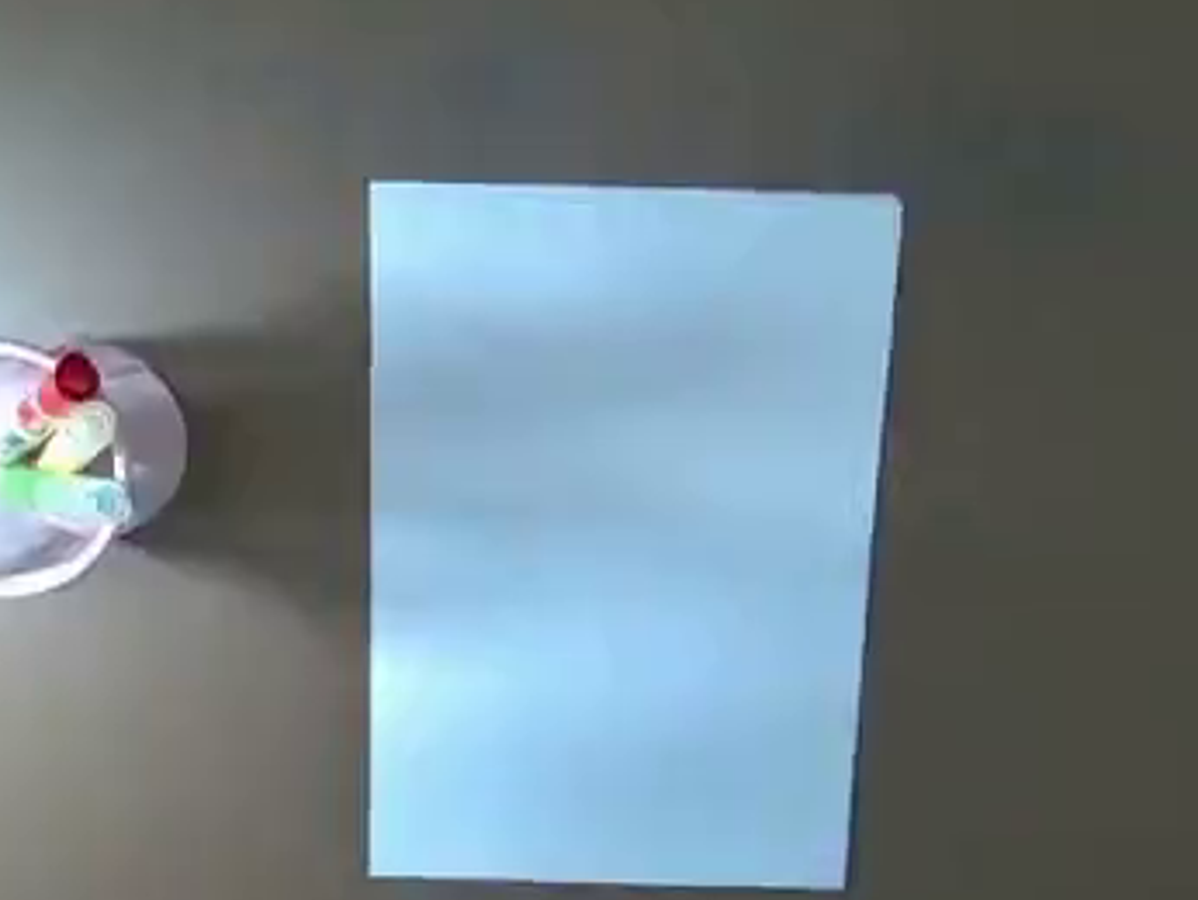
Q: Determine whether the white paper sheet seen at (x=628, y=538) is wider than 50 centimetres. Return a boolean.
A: false
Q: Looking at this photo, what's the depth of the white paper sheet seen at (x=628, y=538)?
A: 56.4 centimetres
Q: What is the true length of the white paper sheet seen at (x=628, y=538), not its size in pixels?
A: 29.8 centimetres
